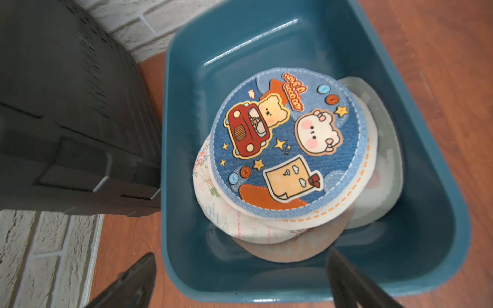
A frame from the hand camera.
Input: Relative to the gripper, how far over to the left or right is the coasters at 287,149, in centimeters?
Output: Close to 5.1 cm to the right.
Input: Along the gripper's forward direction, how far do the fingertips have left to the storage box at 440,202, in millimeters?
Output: Approximately 34 mm.
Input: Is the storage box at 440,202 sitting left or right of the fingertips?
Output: It's right for the storage box at 440,202.
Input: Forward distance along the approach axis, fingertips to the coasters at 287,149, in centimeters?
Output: About 11.7 cm.
